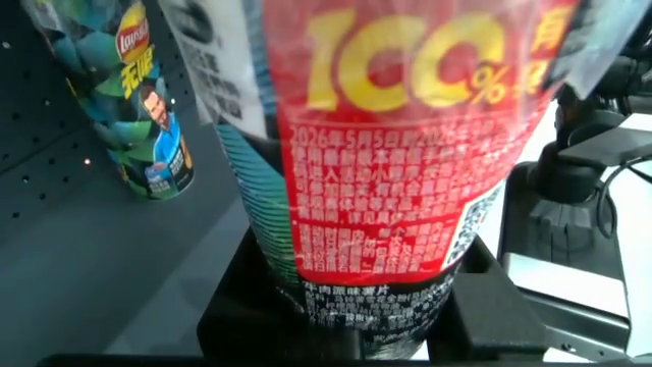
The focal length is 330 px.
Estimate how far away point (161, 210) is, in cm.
32.8
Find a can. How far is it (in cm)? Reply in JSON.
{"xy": [96, 31], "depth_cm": 20.5}
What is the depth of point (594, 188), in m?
0.457
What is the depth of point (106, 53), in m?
0.215
